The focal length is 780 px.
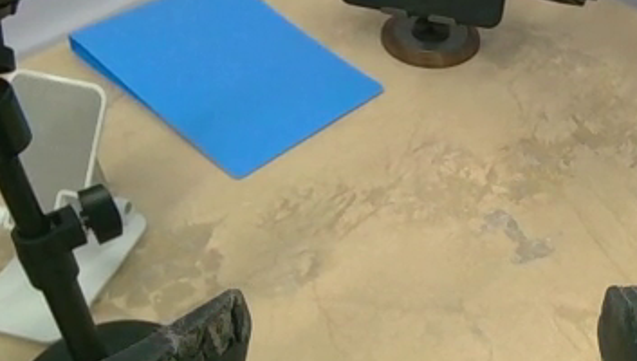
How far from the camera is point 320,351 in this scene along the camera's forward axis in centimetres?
49.6

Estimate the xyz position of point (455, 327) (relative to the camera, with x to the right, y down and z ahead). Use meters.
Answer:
(0.090, 0.096, 0.500)

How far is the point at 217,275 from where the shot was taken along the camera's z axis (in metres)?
0.54

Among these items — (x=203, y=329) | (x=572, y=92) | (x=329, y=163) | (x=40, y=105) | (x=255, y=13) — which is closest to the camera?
(x=203, y=329)

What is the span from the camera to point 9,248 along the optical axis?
1.874 feet

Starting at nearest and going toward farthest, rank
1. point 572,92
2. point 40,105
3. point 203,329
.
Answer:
point 203,329 → point 40,105 → point 572,92

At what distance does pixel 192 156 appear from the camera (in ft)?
2.06

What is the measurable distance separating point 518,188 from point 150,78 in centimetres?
31.8

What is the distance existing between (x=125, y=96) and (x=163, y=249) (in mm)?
176

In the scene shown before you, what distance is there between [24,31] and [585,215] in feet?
1.69

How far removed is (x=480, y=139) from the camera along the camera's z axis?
63.0cm

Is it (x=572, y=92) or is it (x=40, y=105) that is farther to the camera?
(x=572, y=92)

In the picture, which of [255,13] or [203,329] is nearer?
[203,329]

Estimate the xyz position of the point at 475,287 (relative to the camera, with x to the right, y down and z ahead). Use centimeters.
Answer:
(10.8, 7.4, 52.2)

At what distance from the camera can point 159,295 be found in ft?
1.76

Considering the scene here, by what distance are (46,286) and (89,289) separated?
14.6 centimetres

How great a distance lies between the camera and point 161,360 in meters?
0.12

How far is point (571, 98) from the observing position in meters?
0.67

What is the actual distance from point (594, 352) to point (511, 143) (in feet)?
0.68

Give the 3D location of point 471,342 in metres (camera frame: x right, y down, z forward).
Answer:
(0.099, 0.104, 0.491)

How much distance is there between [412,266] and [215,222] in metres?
0.14

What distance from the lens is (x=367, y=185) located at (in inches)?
23.54
